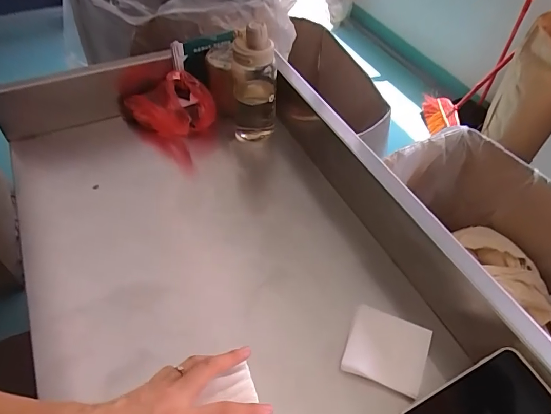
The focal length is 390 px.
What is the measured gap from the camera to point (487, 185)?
3.163 feet

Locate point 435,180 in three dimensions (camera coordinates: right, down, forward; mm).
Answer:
(446, -73, 1093)

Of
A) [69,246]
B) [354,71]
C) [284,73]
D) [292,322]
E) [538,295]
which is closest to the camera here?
[292,322]

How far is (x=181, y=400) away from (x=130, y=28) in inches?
29.43

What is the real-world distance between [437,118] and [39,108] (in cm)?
192.2

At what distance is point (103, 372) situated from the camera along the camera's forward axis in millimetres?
495

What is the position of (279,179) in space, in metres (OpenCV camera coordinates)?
(0.007, -0.053, 0.762)

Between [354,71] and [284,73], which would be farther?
[354,71]

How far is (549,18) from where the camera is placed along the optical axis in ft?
4.968

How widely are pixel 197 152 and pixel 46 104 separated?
0.281 m

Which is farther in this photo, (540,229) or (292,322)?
(540,229)

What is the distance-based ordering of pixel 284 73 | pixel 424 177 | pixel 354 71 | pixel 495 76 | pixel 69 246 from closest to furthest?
pixel 69 246 < pixel 284 73 < pixel 424 177 < pixel 354 71 < pixel 495 76

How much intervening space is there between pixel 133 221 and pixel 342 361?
15.70 inches

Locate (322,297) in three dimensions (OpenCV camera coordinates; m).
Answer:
(0.066, 0.127, 0.555)

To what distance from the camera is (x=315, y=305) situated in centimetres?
54.6

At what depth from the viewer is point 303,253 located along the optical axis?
61.8 centimetres

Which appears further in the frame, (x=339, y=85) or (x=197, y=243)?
(x=339, y=85)

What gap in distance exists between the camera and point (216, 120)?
0.798m

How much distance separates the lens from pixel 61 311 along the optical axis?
20.84 inches

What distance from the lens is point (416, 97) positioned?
2.274 meters

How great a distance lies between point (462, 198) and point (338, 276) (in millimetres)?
644

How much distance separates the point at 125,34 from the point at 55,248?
50.7 cm

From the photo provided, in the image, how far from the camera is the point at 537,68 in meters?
1.500
